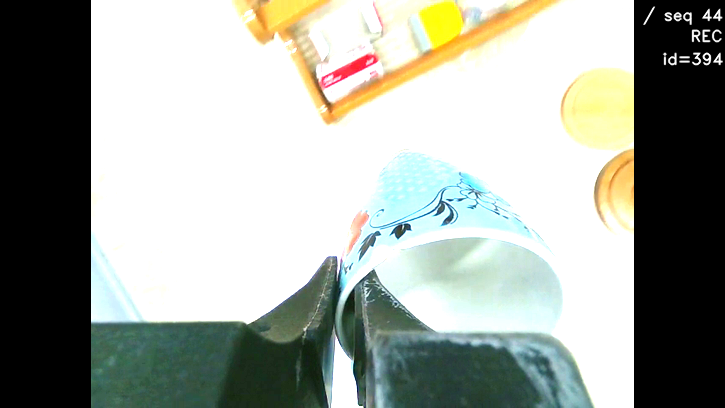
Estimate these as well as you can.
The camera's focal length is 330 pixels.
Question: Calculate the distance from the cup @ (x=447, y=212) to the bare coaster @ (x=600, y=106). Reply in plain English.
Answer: That's roughly 359 millimeters.

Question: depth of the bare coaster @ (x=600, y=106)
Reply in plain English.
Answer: Estimated at 356 millimeters.

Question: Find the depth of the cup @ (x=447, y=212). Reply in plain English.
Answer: Around 104 millimeters.

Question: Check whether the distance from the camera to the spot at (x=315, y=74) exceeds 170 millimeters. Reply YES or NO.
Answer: YES.

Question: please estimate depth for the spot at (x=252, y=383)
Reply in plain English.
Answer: The spot at (x=252, y=383) sits about 37 millimeters away.

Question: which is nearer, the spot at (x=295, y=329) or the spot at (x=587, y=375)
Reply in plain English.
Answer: Should be the spot at (x=295, y=329).

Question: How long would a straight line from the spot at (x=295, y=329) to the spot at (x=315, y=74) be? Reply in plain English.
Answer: I'd say 363 millimeters.

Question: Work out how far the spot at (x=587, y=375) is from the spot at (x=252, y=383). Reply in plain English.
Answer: 461 millimeters

